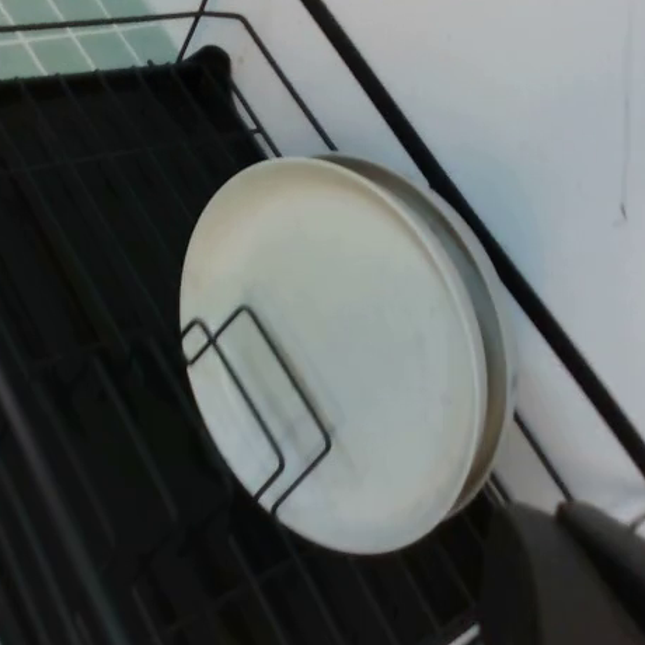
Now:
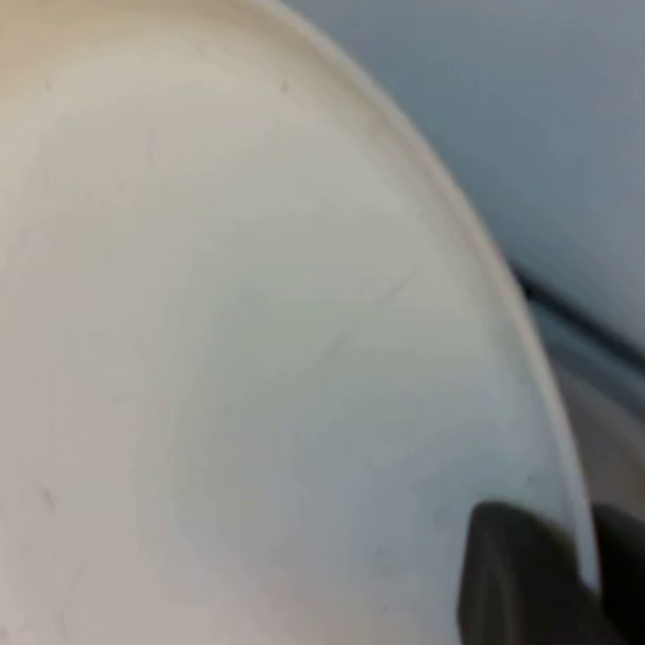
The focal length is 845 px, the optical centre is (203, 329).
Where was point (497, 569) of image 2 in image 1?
on the gripper
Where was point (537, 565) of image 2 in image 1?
on the gripper
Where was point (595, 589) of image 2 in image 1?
on the gripper
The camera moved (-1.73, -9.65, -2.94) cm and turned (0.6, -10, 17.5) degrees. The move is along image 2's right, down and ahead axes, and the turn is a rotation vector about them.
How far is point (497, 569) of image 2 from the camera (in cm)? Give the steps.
In image 1: it moves with the camera, so can't triangulate
Estimated depth: about 9.6 cm
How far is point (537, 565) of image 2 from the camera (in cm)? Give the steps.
In image 1: it moves with the camera, so can't triangulate
Estimated depth: about 9.4 cm
